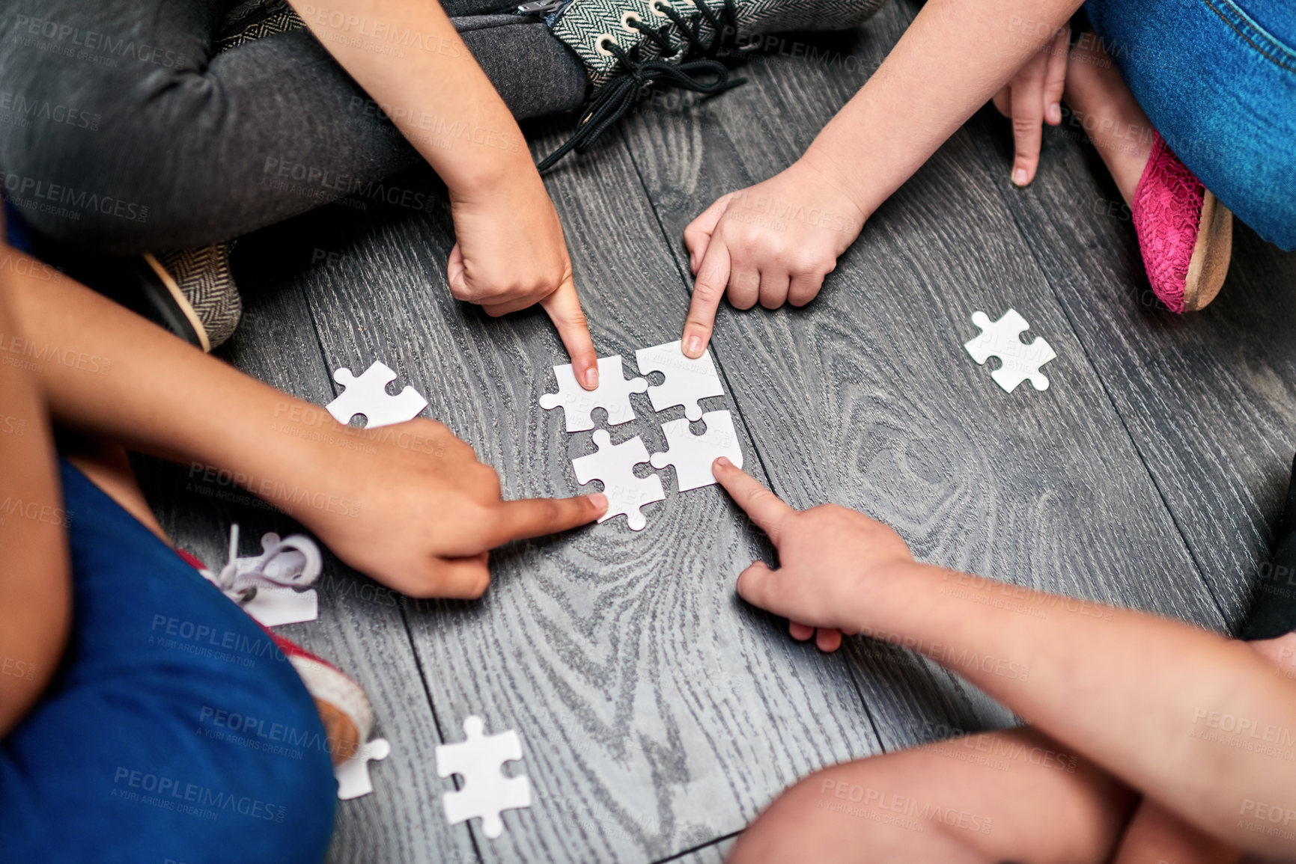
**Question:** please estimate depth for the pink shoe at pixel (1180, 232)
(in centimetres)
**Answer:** around 63.6 cm

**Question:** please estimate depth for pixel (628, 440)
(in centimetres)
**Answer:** around 60.1 cm

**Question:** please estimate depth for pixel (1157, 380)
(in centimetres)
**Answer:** around 65.3 cm

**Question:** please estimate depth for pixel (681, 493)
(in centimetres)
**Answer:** around 60.1 cm

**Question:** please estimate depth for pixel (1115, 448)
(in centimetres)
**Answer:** around 63.7 cm

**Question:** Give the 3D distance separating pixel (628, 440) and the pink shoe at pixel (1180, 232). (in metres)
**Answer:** around 0.328 m

